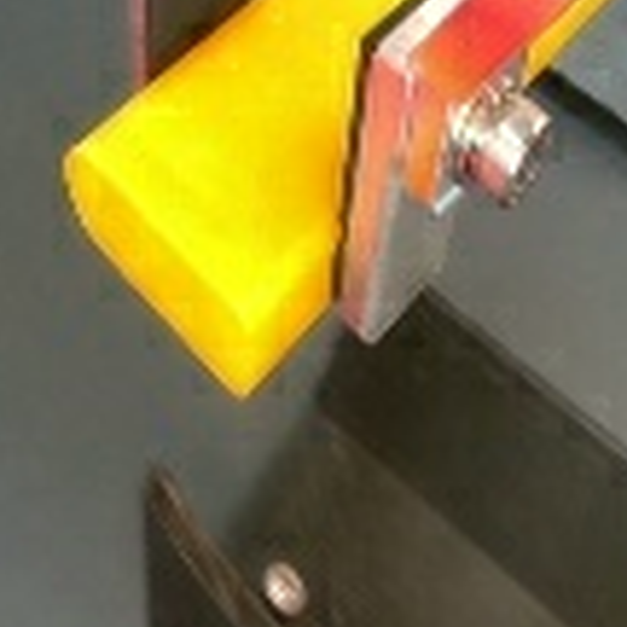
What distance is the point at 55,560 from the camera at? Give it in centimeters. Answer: 25.4 centimeters
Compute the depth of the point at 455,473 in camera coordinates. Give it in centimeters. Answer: 26.7 centimeters
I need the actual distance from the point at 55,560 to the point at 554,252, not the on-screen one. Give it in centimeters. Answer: 18.9 centimeters
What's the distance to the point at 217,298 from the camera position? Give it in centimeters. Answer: 13.2 centimeters
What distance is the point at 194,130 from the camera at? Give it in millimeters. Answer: 146 millimeters
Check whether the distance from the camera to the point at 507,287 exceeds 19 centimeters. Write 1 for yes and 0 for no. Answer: 1
